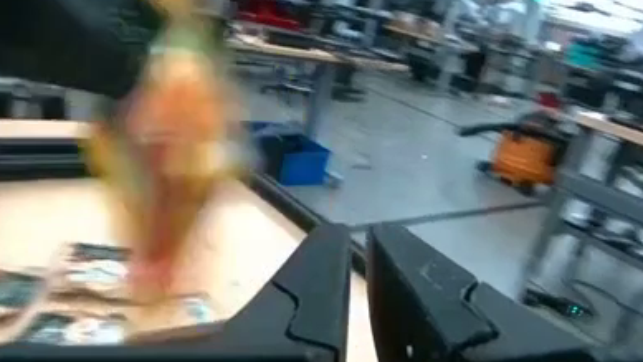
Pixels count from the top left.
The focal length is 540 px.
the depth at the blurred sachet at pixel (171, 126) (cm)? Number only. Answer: 13
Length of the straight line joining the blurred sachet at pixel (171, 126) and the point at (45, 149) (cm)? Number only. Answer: 51
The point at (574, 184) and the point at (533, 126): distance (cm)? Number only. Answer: 120
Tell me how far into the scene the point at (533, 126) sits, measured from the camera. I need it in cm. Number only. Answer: 366
